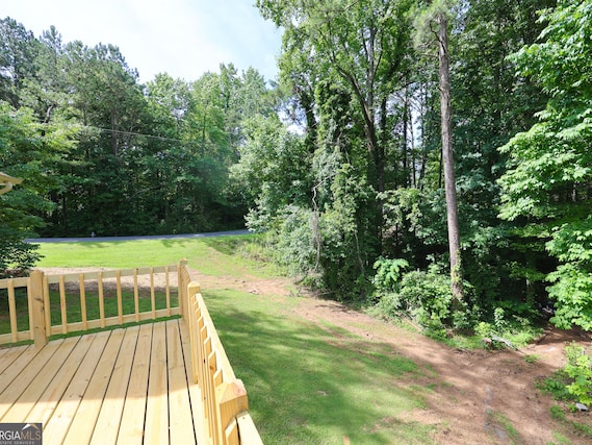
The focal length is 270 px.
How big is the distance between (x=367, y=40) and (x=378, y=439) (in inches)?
493

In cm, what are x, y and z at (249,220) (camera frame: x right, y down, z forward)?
(-235, -10, 1407)

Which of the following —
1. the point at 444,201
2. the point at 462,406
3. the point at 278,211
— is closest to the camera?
the point at 462,406

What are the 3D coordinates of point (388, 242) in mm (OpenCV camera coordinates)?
(3759, 799, 10784)

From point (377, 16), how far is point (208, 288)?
11435mm

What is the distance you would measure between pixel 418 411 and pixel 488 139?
27.4 ft

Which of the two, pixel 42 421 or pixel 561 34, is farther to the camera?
pixel 561 34

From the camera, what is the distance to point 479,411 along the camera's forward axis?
4.12 m

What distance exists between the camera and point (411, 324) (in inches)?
293

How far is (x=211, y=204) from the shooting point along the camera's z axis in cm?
2286

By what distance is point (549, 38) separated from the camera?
15.8ft

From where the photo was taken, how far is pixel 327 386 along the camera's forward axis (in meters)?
4.07

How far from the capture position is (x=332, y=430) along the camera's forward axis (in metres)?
3.17

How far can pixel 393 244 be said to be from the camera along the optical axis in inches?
421

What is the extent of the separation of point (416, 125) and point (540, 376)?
10.6 metres

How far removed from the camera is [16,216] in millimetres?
6579

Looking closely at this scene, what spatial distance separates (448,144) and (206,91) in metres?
22.0

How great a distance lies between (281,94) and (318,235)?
926 cm

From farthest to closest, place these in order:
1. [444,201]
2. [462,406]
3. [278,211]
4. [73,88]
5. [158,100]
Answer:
[158,100] > [73,88] > [278,211] > [444,201] > [462,406]

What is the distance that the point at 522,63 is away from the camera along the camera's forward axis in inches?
202

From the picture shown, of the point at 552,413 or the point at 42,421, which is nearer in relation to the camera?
the point at 42,421

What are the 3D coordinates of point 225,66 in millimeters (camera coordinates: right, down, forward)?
(-6797, -15174, 26836)
